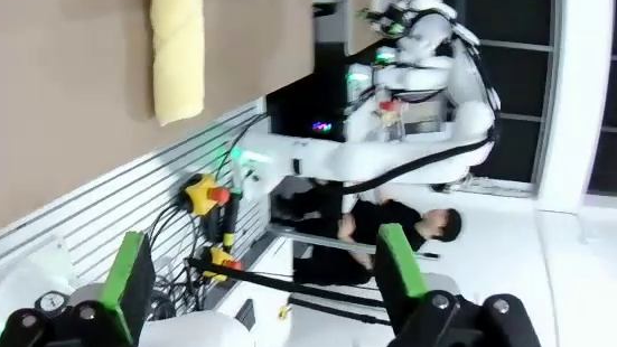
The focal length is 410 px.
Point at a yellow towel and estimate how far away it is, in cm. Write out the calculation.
Location: (176, 52)
Opposite edges: (153, 53), (204, 51)
Span in the image = sqrt((204 - 153)^2 + (53 - 51)^2) = 51 px
Physical span: about 7.9 cm
Depth = focal length * physical span / span in the image = 410 * 7.9 / 51 = 63.5 cm
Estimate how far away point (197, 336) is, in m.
0.443
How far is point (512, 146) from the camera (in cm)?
403.2
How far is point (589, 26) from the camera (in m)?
3.092
